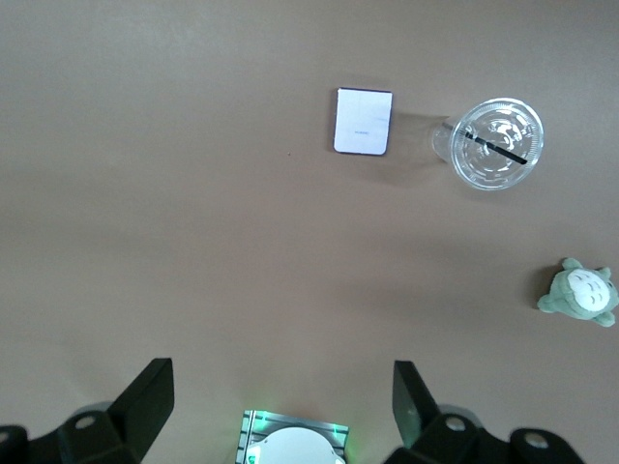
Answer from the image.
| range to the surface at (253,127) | 538 mm |
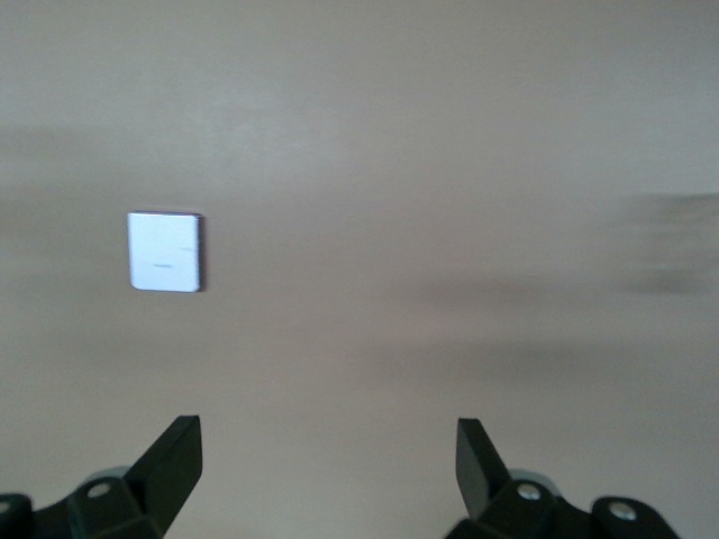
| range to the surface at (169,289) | 491 mm |
